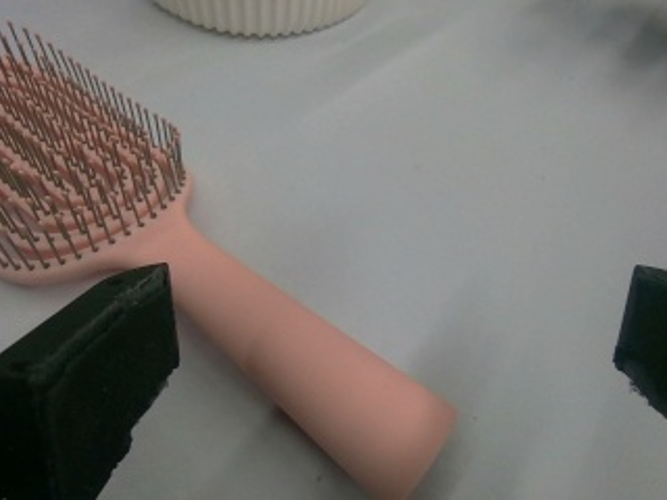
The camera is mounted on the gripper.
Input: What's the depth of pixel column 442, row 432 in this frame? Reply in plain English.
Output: About 115 mm from the camera.
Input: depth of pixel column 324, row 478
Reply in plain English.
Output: It's roughly 128 mm from the lens.
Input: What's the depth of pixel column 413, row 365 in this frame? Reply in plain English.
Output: About 151 mm.
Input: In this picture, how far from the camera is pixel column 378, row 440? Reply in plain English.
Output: I'd say 112 mm.
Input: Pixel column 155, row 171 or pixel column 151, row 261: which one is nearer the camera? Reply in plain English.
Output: The nearer one is pixel column 151, row 261.
